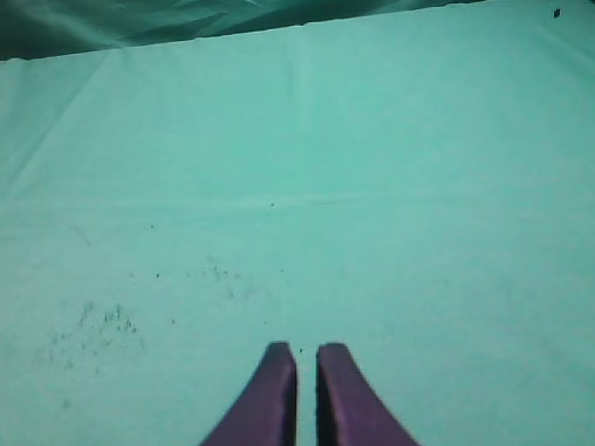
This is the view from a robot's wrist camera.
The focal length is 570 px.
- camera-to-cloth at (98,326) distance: 33.5 centimetres
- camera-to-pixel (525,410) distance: 25.2 centimetres
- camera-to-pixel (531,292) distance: 30.2 centimetres
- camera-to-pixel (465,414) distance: 25.5 centimetres
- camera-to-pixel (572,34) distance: 53.0 centimetres
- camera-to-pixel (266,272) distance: 34.7 centimetres
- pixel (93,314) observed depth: 34.3 centimetres
